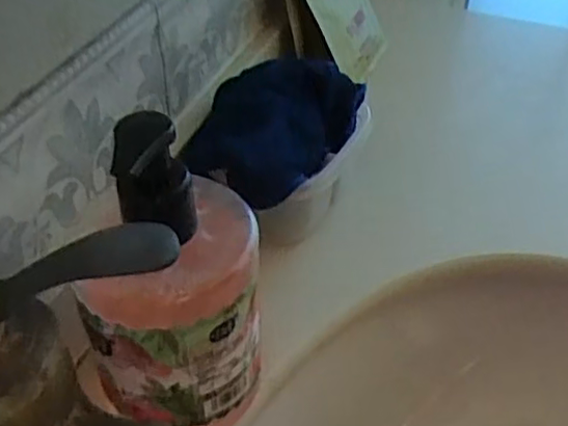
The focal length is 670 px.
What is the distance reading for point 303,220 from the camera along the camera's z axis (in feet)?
1.376

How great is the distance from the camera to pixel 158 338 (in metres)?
0.271

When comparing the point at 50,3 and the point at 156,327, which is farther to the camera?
the point at 50,3

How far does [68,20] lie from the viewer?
12.42 inches

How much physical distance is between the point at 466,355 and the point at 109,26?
11.76 inches

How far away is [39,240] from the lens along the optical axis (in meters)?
0.335

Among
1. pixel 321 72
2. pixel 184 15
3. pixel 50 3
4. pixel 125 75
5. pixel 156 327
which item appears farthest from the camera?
pixel 321 72

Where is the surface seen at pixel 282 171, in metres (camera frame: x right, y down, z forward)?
(-0.001, -0.024, 0.390)

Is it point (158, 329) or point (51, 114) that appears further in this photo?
point (51, 114)

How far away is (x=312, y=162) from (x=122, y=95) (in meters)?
0.119

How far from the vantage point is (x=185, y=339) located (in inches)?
10.74

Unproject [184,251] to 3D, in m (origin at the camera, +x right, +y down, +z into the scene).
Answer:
(-0.041, 0.016, 0.274)

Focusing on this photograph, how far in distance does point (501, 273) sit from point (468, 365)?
0.066 metres

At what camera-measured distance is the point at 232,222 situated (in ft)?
0.957

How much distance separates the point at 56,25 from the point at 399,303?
0.253 meters

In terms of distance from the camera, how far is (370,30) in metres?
0.579

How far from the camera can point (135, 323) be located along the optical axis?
0.267 metres

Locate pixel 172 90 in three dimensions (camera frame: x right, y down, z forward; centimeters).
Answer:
(-7.0, -7.7, 42.2)

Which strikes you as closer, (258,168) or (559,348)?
(258,168)

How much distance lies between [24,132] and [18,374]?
0.119m

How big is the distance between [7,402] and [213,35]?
0.293m

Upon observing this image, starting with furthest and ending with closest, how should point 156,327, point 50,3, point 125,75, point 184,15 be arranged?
point 184,15
point 125,75
point 50,3
point 156,327

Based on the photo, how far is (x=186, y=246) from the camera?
0.906ft
